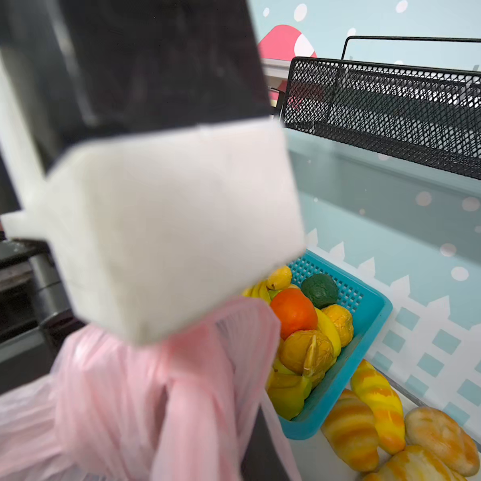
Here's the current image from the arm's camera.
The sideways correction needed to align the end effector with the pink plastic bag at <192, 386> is 0.008 m left.
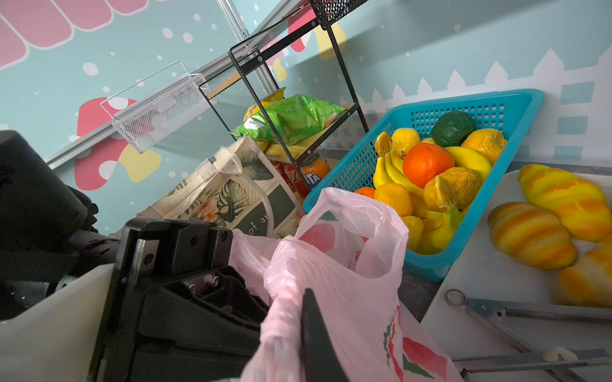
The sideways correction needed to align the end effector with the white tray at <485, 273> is 0.242 m right.
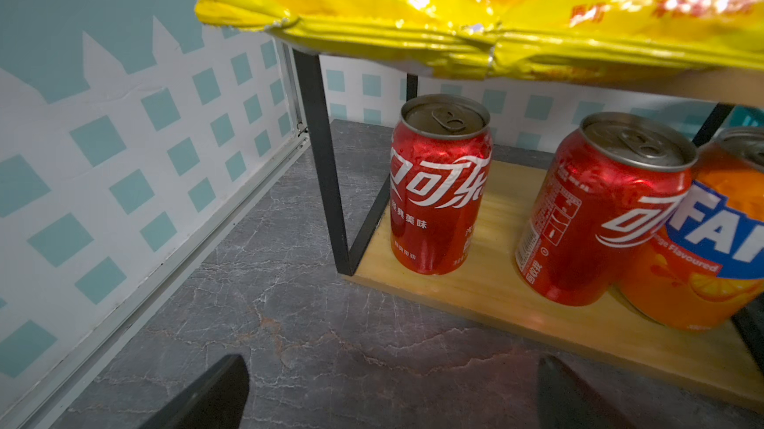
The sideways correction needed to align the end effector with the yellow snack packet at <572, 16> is 0.049 m right.
